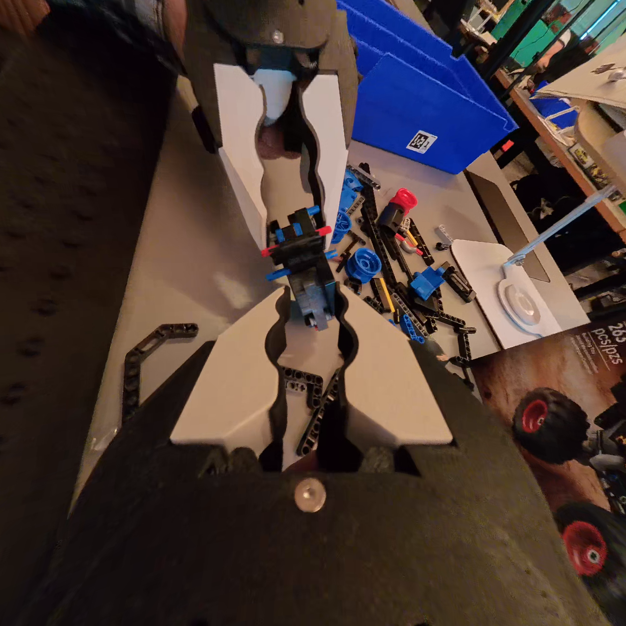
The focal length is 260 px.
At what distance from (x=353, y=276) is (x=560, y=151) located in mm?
1901

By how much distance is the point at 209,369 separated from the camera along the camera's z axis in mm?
81

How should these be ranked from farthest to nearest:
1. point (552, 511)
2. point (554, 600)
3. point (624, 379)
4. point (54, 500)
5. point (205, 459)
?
point (552, 511), point (624, 379), point (54, 500), point (205, 459), point (554, 600)

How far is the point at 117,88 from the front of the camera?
8.59 inches

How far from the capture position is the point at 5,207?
14.6cm

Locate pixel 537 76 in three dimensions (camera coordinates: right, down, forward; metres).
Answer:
(1.692, -1.781, 1.977)

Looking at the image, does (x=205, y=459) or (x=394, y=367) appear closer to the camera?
(x=205, y=459)

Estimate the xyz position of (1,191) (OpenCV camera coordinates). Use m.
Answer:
(-0.176, -0.069, 0.149)

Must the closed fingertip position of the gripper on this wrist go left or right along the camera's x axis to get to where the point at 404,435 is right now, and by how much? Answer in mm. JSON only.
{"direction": "right", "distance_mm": 22}

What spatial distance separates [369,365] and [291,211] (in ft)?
0.744

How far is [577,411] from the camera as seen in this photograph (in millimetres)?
200

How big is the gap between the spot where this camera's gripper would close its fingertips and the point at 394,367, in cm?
8.1

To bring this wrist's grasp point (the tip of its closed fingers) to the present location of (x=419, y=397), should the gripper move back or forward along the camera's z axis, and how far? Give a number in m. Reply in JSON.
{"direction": "back", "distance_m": 0.079}

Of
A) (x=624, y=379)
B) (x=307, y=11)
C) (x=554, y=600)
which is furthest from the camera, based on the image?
(x=624, y=379)

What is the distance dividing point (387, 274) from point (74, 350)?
25.4cm

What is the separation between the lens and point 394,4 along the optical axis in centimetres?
82.7

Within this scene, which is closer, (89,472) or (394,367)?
(394,367)

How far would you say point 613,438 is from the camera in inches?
7.15

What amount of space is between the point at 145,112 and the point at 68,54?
0.064 meters

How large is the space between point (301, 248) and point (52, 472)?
15.7 cm

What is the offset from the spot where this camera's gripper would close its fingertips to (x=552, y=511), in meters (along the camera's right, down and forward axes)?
(0.187, 0.170, 0.054)

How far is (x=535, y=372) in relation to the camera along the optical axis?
227 mm

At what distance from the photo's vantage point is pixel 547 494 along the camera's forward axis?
21.0 centimetres

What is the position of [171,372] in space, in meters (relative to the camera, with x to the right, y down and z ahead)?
(-0.088, 0.037, 0.164)

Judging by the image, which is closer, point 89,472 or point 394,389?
point 394,389

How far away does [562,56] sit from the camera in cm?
223.4

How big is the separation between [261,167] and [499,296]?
35.3cm
